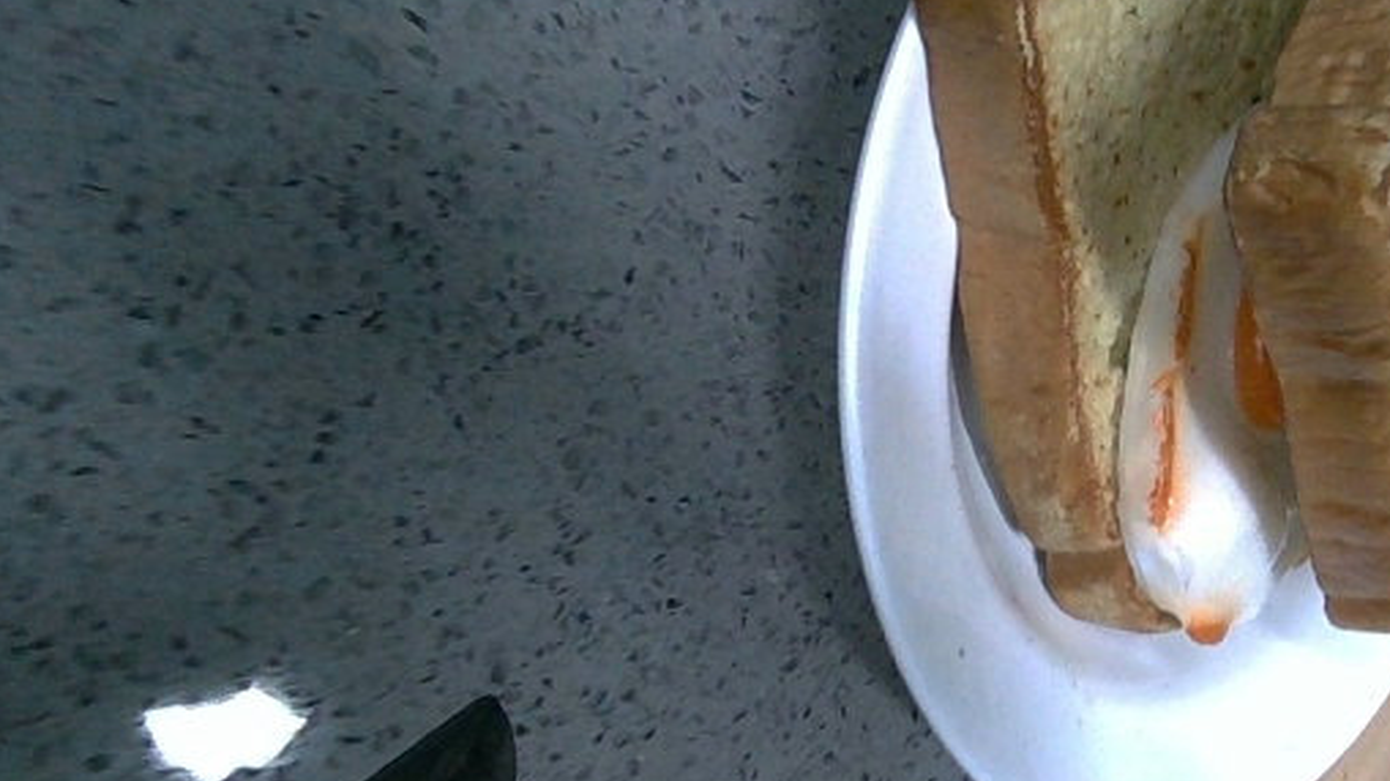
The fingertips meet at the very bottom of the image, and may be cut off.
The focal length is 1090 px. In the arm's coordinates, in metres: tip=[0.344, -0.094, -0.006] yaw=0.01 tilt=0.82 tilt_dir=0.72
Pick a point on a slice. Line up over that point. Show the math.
Slice: pixel (1383, 184)
Going straight down, the gripper lands at: (591, 653)
Gap right in the picture: about 0.043 m
Gap up in the picture: about 0.058 m
Picture right, in the arm's axes = (cos(yaw), sin(yaw)) = (cos(0.01), sin(0.01)) = (1.000, 0.010)
Picture up, in the arm's axes = (-sin(yaw), cos(yaw)) = (-0.010, 1.000)
Move = gap right * picture right + gap up * picture up = 0.043 * (1.000, 0.010) + 0.058 * (-0.010, 1.000) = (0.042, 0.058) m
Target = tip + move = (0.344, -0.094) + (0.042, 0.058) = (0.386, -0.036) m
Length of the move = sqrt(0.042^2 + 0.058^2) = 0.072 m
Lined up before the move (within 0.02 m)? 0.072 >= 0.02, so no
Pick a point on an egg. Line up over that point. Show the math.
Egg: pixel (1205, 476)
Going straight down, the gripper lands at: (591, 653)
Gap right in the picture: about 0.091 m
Gap up in the picture: about 0.030 m
Picture right, in the arm's axes = (cos(yaw), sin(yaw)) = (cos(0.01), sin(0.01)) = (1.000, 0.010)
Picture up, in the arm's axes = (-sin(yaw), cos(yaw)) = (-0.010, 1.000)
Move = gap right * picture right + gap up * picture up = 0.091 * (1.000, 0.010) + 0.030 * (-0.010, 1.000) = (0.091, 0.031) m
Target = tip + move = (0.344, -0.094) + (0.091, 0.031) = (0.435, -0.063) m
Length of the move = sqrt(0.091^2 + 0.031^2) = 0.096 m
Lined up before the move (within 0.02 m)? 0.096 >= 0.02, so no
